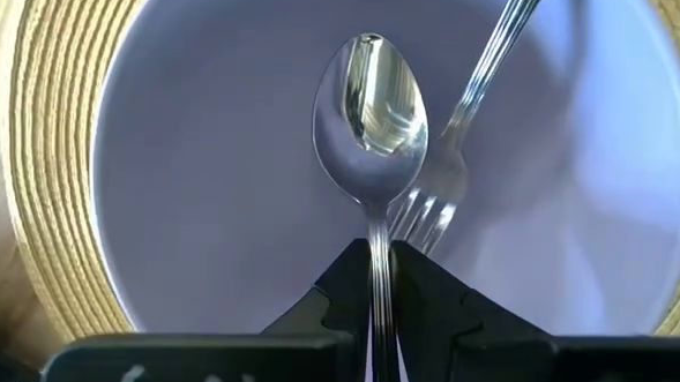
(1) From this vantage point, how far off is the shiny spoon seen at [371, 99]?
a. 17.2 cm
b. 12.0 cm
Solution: b
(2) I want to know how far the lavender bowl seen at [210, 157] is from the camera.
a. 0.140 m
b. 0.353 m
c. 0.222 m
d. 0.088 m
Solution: a
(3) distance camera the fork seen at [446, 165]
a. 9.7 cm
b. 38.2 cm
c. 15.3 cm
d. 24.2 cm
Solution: c
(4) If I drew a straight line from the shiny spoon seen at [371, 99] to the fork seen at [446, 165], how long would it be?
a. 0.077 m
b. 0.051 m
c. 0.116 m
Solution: b
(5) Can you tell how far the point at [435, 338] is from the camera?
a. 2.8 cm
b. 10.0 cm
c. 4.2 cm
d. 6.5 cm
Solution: d
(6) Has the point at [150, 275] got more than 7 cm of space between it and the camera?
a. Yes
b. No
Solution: a
